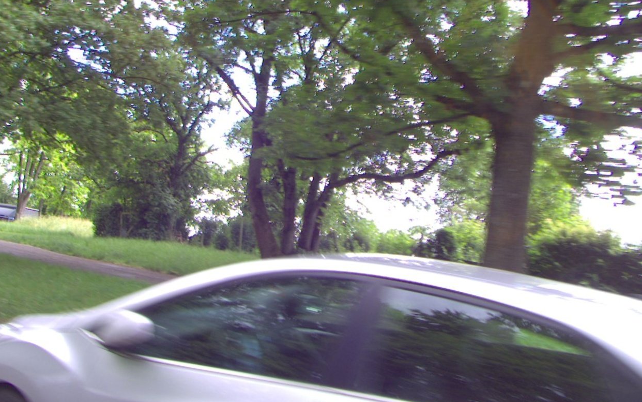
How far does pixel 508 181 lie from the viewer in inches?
222

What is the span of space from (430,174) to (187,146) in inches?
646

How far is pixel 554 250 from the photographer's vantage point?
1455cm

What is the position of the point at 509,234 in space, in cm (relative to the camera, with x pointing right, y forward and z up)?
(197, 554, -35)

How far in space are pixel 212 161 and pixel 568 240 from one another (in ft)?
81.5

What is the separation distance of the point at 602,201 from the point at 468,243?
10748 mm

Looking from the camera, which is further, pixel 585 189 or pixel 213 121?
pixel 213 121

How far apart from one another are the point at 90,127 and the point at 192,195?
56.7 ft

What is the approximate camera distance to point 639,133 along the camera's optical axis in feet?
16.6

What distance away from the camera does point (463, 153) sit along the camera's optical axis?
13045 millimetres

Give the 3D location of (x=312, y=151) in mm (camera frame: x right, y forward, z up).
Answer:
(-142, 7566, 690)

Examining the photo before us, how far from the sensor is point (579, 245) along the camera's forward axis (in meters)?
14.2

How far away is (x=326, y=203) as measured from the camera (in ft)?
59.1

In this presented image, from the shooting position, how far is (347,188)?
18.1m

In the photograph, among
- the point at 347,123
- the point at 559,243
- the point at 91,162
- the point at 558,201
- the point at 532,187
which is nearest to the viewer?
the point at 532,187

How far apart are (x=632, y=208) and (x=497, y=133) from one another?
207 cm

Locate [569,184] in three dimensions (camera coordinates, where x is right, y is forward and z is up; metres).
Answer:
(2.98, 6.46, 0.18)

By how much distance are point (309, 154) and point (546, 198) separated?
1765 cm

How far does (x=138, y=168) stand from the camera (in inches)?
968

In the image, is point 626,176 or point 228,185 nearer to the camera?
point 626,176

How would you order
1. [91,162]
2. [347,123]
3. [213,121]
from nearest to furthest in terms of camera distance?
[347,123], [91,162], [213,121]

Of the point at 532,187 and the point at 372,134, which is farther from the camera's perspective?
the point at 372,134

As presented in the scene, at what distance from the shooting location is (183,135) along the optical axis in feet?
86.5
